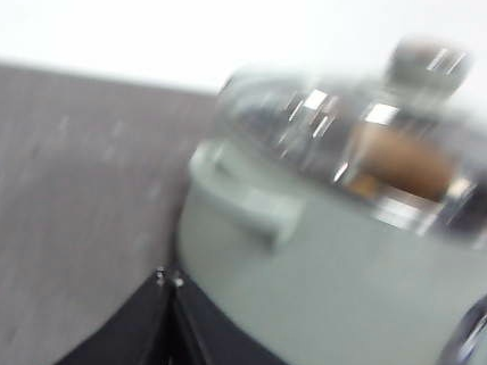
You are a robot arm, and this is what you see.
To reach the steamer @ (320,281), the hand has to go right.
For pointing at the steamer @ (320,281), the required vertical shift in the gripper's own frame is down.
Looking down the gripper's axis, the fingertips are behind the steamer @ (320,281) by 117 millimetres.
